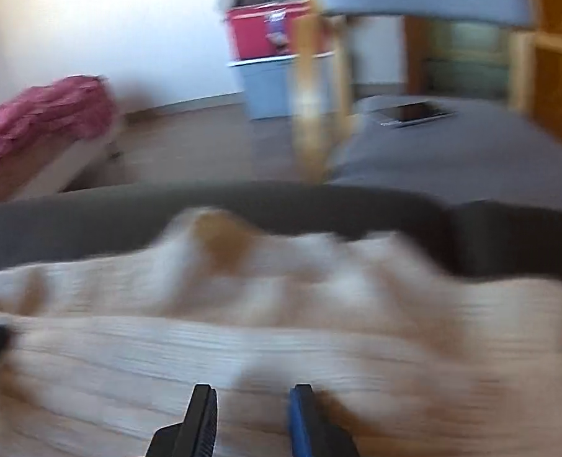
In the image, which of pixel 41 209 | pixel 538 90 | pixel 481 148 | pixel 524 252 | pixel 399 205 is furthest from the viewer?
pixel 538 90

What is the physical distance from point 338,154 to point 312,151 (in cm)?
5.0

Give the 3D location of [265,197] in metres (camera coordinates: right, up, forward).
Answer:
(-0.011, 0.024, 0.291)

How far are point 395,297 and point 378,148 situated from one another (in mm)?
413

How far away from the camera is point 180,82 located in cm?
236.0

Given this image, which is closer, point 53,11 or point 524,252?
point 524,252

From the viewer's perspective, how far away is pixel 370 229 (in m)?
0.247

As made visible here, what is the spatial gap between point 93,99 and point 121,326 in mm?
1831

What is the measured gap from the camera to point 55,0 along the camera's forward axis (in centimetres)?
199.0

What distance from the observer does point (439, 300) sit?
15.8 cm

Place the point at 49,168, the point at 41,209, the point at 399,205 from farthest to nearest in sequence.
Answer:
the point at 49,168, the point at 41,209, the point at 399,205

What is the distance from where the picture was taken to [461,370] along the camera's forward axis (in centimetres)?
12.3

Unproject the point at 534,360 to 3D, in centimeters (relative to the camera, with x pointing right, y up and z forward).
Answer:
(10.3, -4.7, 12.3)

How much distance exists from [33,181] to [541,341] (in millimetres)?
1583

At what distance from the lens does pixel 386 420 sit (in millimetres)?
109

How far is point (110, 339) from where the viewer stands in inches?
5.90

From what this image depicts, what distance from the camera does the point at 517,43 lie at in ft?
2.218

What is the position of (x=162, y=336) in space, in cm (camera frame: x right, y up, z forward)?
(-4.8, -4.3, 14.6)

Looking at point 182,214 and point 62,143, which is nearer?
point 182,214

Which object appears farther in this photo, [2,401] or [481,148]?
[481,148]

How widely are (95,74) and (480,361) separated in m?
2.845

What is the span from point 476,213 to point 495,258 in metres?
0.048

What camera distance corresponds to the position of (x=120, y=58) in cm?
226.8
